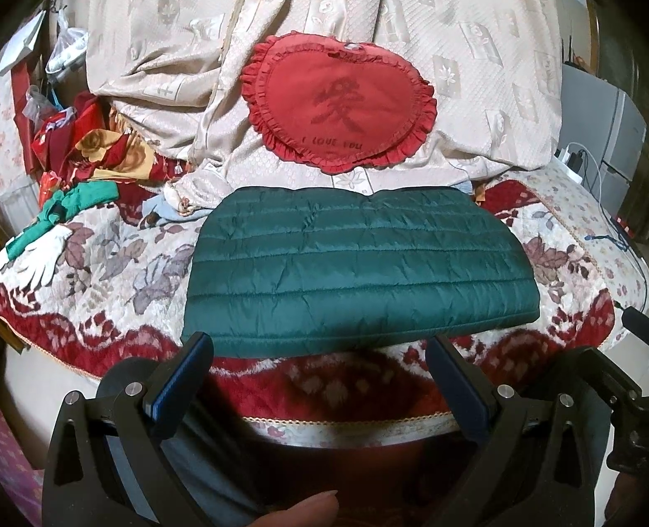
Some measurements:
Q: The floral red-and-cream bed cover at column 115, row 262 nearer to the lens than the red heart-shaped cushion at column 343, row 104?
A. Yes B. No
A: A
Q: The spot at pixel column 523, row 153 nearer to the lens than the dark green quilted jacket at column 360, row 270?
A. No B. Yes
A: A
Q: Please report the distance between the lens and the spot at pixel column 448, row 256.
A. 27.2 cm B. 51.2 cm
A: A
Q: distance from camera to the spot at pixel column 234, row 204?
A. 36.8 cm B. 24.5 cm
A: A
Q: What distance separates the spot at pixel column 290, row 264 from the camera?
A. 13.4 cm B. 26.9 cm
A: B
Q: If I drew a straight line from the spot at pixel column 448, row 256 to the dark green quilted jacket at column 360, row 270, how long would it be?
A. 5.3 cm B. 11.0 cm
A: B
